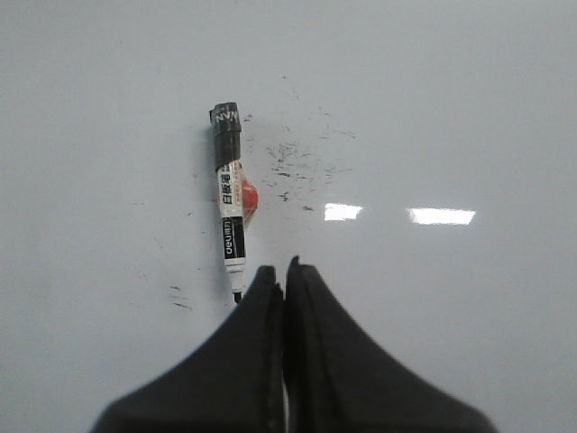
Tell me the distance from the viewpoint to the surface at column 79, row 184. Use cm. That's 33 cm.
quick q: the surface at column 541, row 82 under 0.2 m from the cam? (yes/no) No
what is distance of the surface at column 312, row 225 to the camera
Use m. Approximately 0.32 m.
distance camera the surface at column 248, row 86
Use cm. Roughly 34 cm.
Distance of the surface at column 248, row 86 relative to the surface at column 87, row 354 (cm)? That's roughly 23 cm.
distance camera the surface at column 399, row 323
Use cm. Maybe 31 cm.
